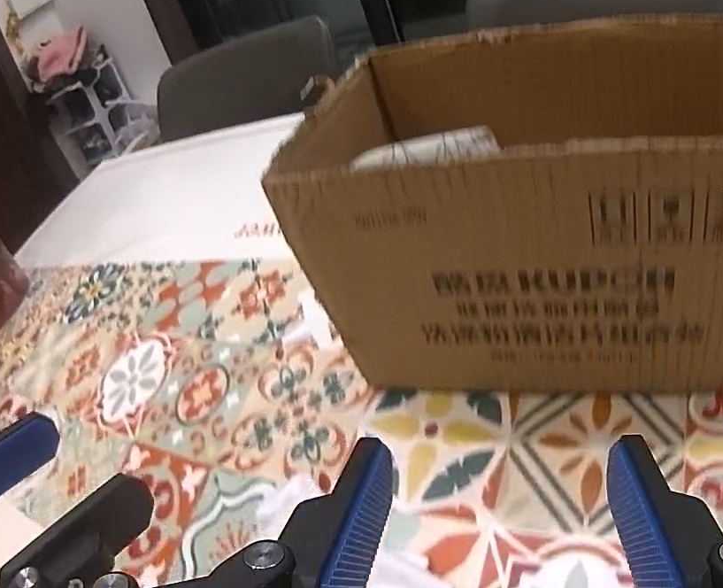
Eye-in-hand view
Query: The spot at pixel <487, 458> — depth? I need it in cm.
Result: 26 cm
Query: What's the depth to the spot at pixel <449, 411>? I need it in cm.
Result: 29 cm
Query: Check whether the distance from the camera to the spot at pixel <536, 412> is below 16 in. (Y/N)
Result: Y
